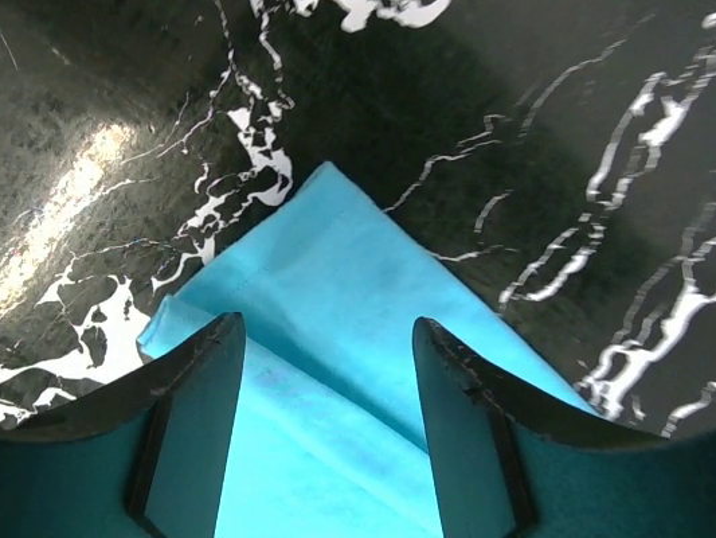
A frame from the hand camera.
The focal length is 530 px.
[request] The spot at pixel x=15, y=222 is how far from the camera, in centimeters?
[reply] 15.2 centimeters.
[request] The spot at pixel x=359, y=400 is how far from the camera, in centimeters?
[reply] 18.2 centimeters.
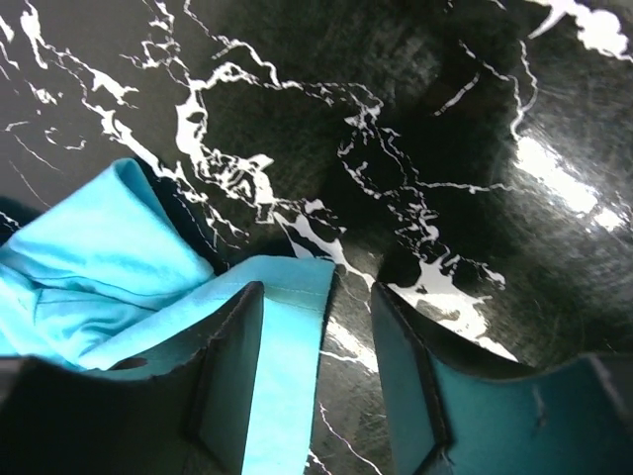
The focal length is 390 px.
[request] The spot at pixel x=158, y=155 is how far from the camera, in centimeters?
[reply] 16.2 centimeters.
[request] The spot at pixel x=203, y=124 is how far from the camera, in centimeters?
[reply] 14.9 centimeters.
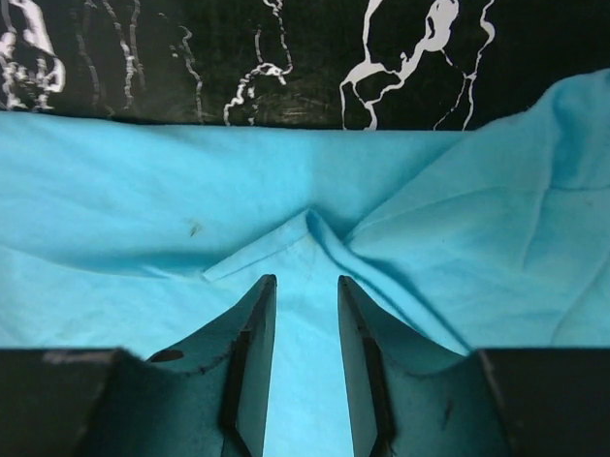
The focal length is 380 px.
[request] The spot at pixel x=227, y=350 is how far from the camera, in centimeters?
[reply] 7.6 centimeters.
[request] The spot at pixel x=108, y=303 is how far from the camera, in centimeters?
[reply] 28.9 centimeters.
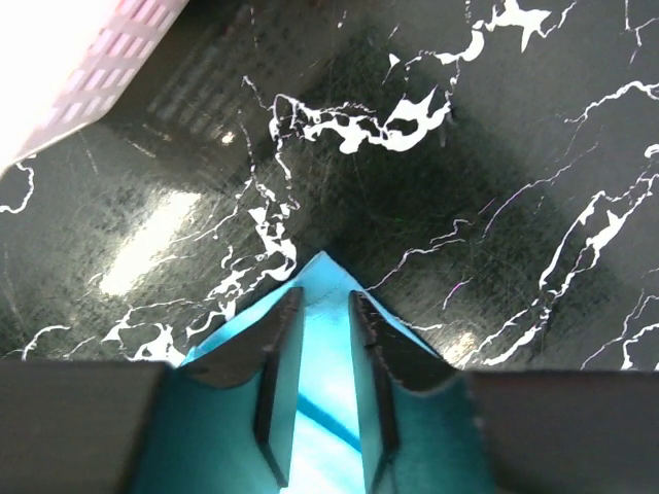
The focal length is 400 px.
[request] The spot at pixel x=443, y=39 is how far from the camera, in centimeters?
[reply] 14.0 centimeters.
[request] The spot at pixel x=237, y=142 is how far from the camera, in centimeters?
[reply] 14.9 centimeters.
